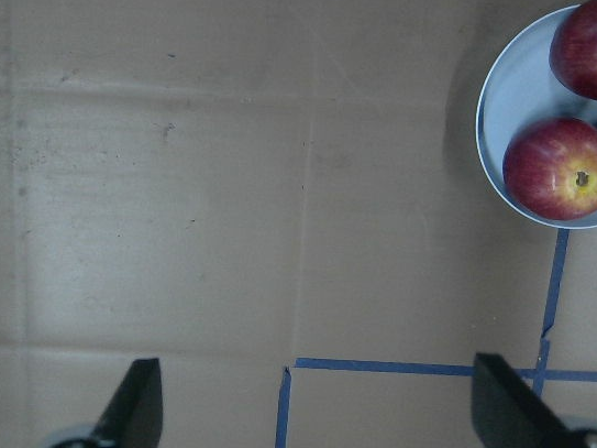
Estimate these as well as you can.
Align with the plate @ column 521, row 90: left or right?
right

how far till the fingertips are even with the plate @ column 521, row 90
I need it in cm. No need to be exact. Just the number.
28

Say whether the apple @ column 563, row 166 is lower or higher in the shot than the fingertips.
higher

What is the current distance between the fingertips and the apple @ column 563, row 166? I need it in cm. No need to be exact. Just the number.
30

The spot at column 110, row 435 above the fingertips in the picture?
no

